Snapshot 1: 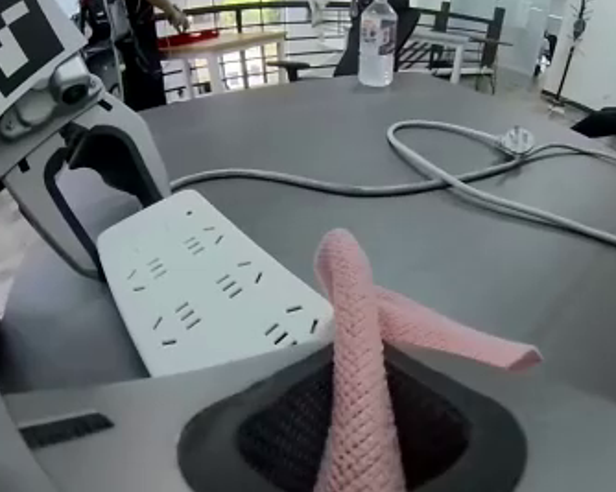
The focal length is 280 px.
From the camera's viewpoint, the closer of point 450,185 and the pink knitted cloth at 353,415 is the pink knitted cloth at 353,415.
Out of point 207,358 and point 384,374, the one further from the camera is point 207,358.
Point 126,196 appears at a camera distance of 11.0in.
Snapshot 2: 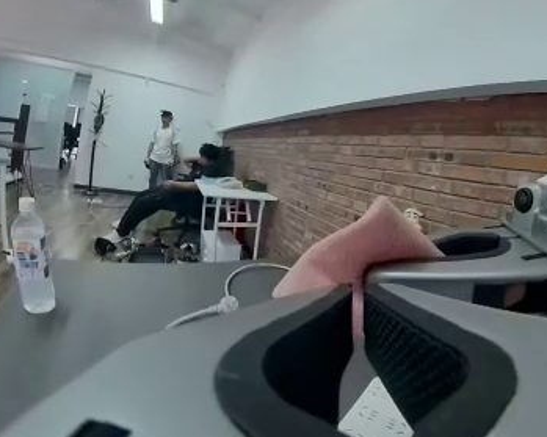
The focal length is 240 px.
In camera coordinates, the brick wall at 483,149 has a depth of 22.9in.
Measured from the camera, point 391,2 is 30.4in away.
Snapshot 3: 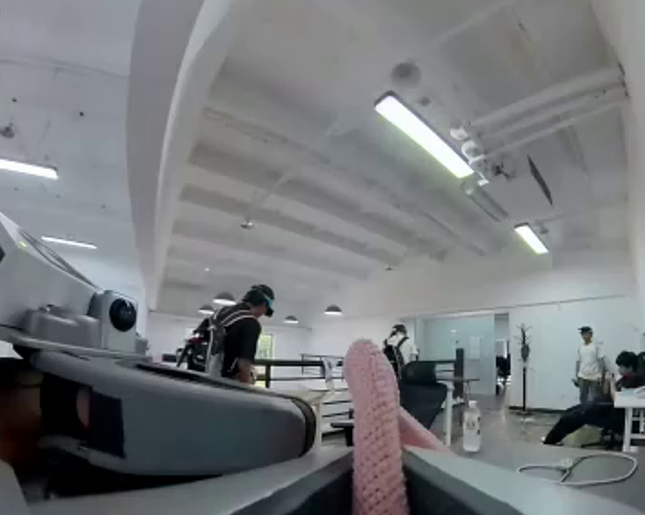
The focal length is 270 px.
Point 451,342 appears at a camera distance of 218.4in.
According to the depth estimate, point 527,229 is 129.1in from the camera.
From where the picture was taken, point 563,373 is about 136.3in away.
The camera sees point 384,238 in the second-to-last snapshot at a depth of 4.8in.
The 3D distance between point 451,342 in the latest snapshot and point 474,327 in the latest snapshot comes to 25.5in.
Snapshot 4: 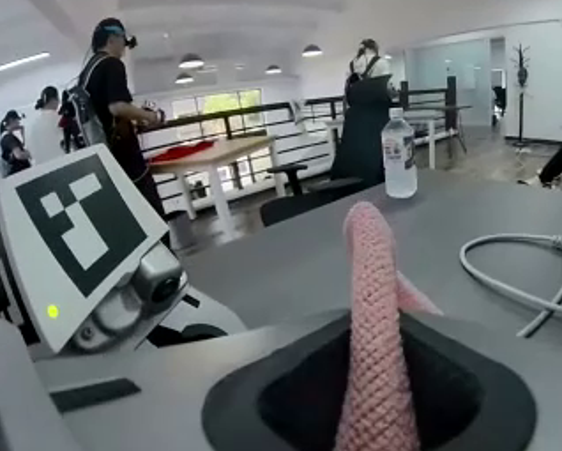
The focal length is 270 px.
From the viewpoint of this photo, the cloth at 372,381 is 3.0in away.
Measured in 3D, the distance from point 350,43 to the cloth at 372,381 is 266.3in.
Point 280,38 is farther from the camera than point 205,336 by 211.1in.
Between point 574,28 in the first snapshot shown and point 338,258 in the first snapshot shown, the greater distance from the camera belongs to point 574,28 in the first snapshot shown.
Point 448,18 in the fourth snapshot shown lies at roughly 137.3in from the camera.
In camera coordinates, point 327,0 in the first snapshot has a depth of 94.0in.
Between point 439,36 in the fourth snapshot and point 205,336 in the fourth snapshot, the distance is 238.8in.
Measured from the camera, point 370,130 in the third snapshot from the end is 43.7in away.
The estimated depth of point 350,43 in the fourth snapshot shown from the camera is 202.7in.
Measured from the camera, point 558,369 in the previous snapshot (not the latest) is 140.7in away.
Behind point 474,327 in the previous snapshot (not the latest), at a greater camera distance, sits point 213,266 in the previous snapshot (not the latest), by 34.8in.
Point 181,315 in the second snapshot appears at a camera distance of 20.4in.
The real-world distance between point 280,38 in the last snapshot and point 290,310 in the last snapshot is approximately 271.0in.
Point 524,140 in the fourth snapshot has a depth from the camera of 127.9in.
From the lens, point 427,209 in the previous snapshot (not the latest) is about 155.6in away.
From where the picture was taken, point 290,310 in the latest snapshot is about 13.2in away.
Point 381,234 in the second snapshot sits 4.8in from the camera.
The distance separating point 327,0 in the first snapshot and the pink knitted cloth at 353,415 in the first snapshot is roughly 142.0in.
